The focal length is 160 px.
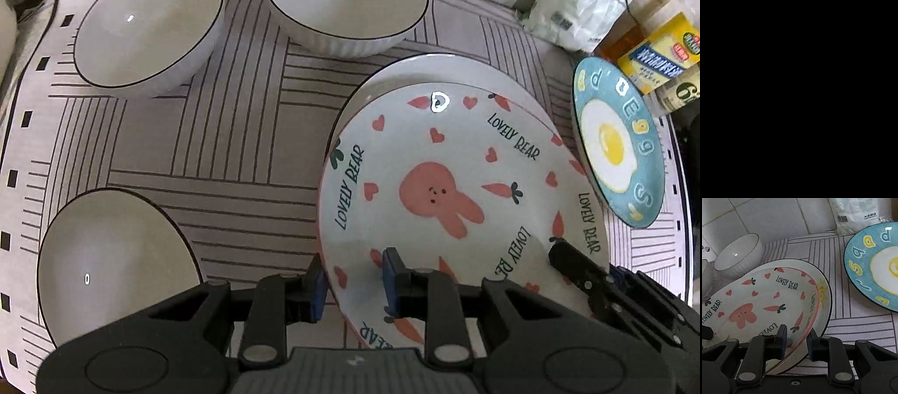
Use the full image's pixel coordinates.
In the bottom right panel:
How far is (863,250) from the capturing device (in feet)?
0.821

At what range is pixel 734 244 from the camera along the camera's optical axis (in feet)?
1.155

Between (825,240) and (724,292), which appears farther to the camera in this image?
(825,240)

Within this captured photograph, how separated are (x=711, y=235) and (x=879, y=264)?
16.59 inches

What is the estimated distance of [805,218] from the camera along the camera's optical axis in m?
0.339

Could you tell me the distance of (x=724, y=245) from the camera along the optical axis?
0.420 meters

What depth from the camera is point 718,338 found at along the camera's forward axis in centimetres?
19.3

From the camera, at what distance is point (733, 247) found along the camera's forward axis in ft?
1.160

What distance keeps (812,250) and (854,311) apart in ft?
0.547

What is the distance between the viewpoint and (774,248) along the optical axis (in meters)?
0.368

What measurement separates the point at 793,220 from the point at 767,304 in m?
0.227

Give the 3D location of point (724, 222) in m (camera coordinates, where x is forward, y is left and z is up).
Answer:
(0.358, 0.192, 0.187)

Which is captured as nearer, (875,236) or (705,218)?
(875,236)

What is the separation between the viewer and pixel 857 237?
0.252 m

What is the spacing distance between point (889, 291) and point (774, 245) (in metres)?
0.281

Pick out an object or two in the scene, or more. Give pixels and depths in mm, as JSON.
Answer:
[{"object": "crinkled white pouch", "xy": [852, 198], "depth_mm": 240}]

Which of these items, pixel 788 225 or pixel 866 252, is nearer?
pixel 866 252

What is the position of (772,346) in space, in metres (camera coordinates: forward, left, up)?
(0.093, 0.016, -0.030)
